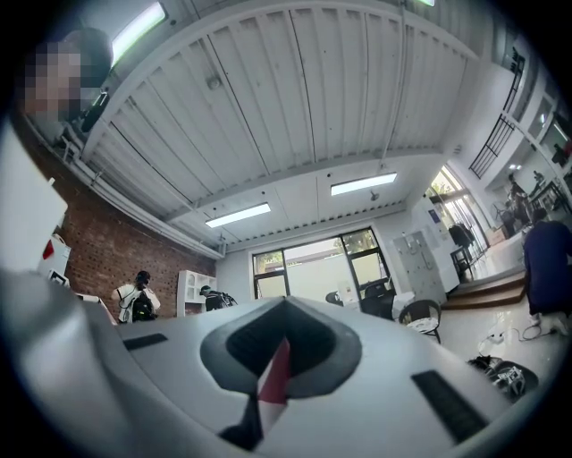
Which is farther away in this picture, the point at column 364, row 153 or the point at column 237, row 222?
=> point at column 237, row 222
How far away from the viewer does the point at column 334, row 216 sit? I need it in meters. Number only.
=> 3.47
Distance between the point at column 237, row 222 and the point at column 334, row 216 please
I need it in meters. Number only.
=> 2.47
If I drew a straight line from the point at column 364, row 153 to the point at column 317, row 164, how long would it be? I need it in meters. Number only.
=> 0.81
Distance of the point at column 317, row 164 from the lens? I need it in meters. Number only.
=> 1.88
